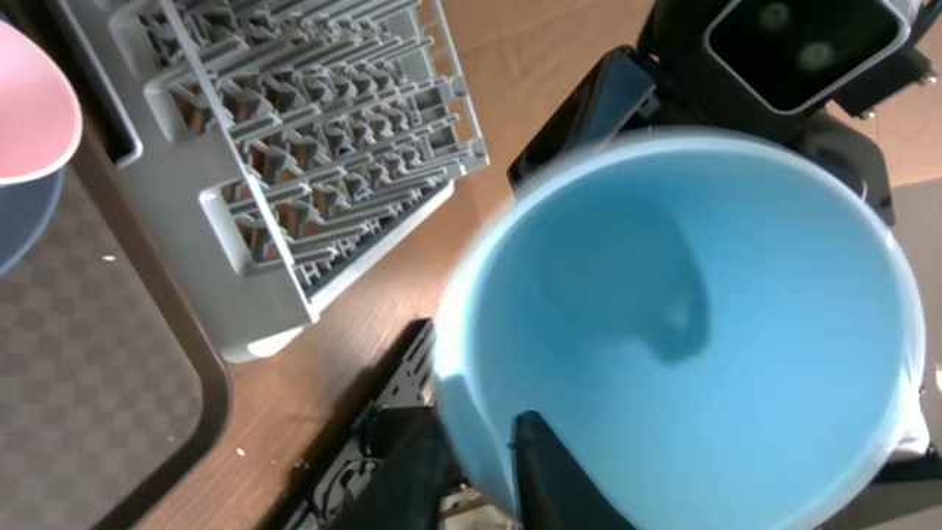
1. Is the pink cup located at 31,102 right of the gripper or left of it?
left
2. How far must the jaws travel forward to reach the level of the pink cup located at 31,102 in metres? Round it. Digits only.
0.15
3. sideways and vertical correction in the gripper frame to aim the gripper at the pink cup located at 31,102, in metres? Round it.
0.20 to the left, 0.04 up
